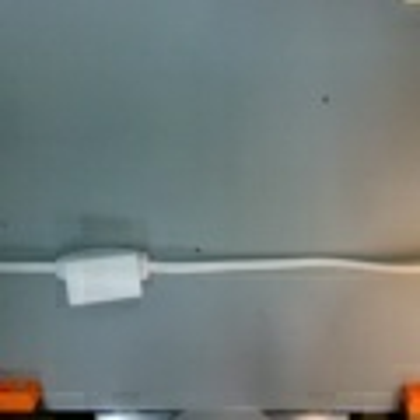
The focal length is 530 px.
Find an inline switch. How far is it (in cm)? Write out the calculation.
Position in the image: (103, 278)
Endpoints: (101, 250), (101, 302)
Apparent size = 302 − 250 = 52 px
Real size ≈ 3.4 cm
Distance from the camera = focal length × real size ÷ apparent size = 530 × 3.4 ÷ 52 = 34.7 cm
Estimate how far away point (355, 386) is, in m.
0.383
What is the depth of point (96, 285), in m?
0.328
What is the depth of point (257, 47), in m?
0.300
